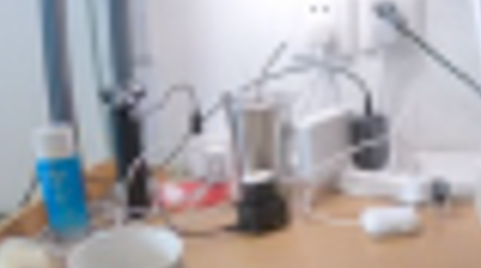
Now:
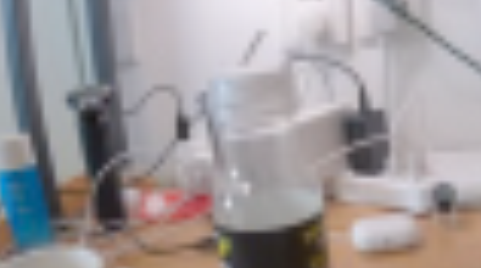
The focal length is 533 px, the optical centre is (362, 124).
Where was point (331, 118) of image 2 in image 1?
[339, 120]
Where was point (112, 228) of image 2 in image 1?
[136, 215]
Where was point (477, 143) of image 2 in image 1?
[461, 146]
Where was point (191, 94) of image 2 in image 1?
[208, 93]
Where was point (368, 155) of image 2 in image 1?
[370, 153]
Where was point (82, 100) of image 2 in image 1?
[116, 96]
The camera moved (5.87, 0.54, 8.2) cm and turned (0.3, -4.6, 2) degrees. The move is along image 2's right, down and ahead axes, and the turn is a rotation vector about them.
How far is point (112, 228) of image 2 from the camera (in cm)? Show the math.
Same point in image 1: (136, 215)
Lens distortion: too large to triangulate
Estimated depth ≈ 53.2 cm
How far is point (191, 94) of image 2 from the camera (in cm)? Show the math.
Same point in image 1: (208, 93)
Lens distortion: too large to triangulate
Estimated depth ≈ 70.4 cm
